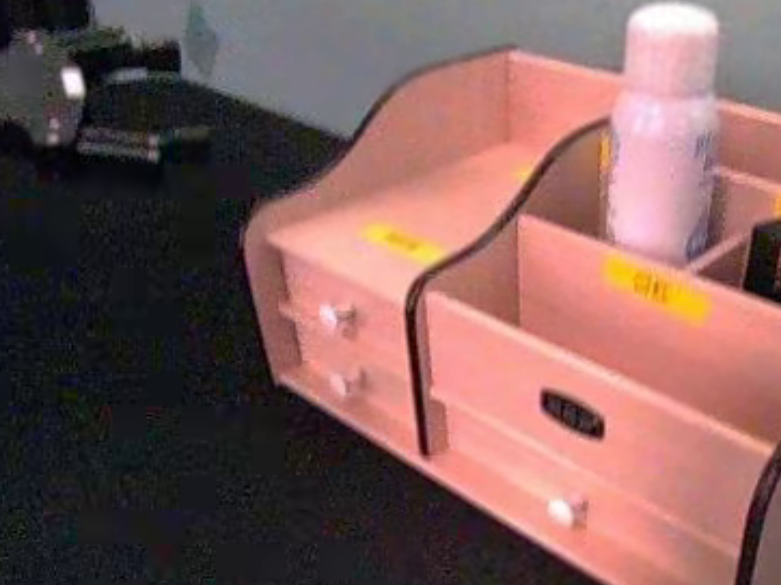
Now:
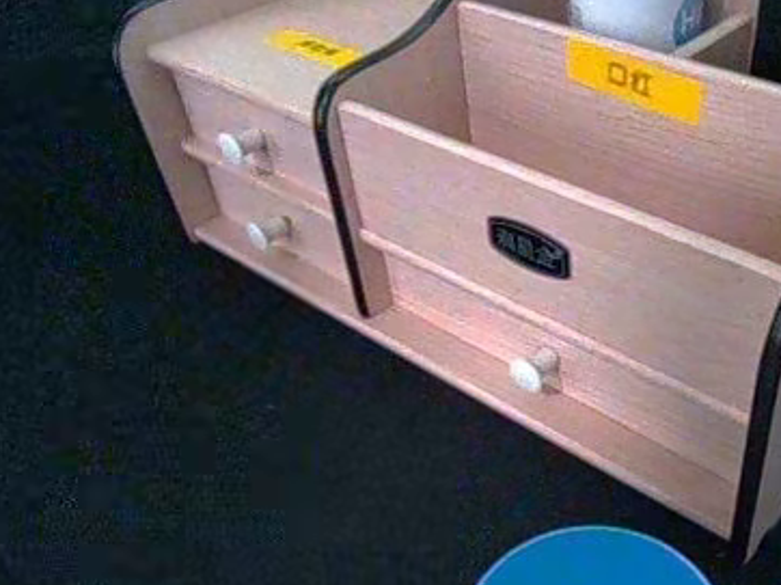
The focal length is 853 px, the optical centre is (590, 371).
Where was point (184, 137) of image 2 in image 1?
[281, 301]
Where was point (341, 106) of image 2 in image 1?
[428, 295]
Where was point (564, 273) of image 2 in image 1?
[599, 435]
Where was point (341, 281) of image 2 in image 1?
[408, 426]
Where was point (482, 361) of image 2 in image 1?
[524, 499]
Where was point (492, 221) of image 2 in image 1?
[545, 391]
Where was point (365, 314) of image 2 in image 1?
[425, 453]
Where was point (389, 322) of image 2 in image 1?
[445, 462]
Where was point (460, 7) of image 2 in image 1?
[519, 220]
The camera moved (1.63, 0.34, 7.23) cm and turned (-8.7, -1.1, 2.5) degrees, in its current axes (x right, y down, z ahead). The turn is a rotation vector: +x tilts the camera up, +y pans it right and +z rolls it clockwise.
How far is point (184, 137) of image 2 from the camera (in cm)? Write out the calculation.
In image 1: (281, 301)
Lens distortion: small
Corrected for the turn = (281, 301) rotated by (8.7, 1.1, -2.5) degrees = (287, 183)
Shift in x = 287 − 184 = 103 px
Pixels from centre = 287 − 590 = -303 px
Depth = (focal length × move right − pixels from centre × move ahead) / shift = (853 × 1.63 − (-303) × 7.23) / 103 = (1390.39 − (-2190.69)) / 103 = 3581.08 / 103 = 34.8 cm
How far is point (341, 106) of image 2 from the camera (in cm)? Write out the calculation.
In image 1: (428, 295)
Lens distortion: small
Corrected for the turn = (428, 295) rotated by (8.7, 1.1, -2.5) degrees = (435, 169)
Shift in x = 435 − 341 = 94 px
Pixels from centre = 435 − 590 = -155 px
Depth = (focal length × move right − pixels from centre × move ahead) / shift = (853 × 1.63 − (-155) × 7.23) / 94 = (1390.39 − (-1120.65)) / 94 = 2511.04 / 94 = 26.7 cm
